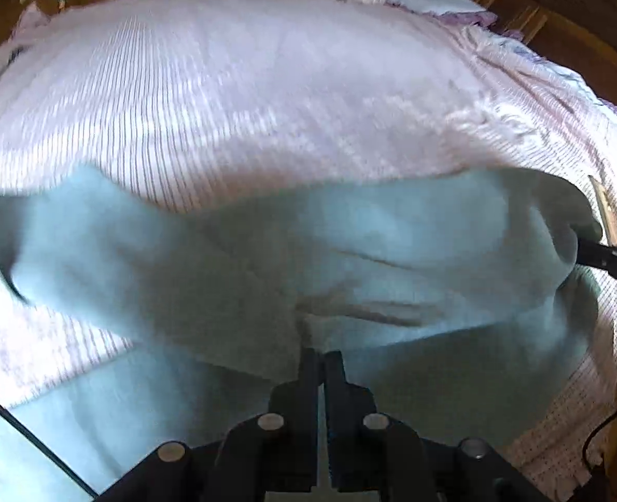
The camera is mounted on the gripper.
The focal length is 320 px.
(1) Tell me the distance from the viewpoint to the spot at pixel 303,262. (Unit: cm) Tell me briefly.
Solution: 19.6 centimetres from the camera.
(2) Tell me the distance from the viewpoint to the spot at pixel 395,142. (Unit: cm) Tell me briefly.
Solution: 30.7 centimetres from the camera.
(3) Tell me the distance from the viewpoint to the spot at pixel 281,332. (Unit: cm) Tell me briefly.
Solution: 16.6 centimetres from the camera.
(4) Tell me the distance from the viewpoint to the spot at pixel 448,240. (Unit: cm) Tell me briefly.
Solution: 22.0 centimetres from the camera.
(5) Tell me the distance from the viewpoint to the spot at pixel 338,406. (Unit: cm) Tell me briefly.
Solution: 8.5 centimetres from the camera.
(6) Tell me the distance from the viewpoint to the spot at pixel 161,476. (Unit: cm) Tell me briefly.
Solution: 5.5 centimetres from the camera.
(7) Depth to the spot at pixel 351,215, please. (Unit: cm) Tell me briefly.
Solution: Maybe 22.2 centimetres.
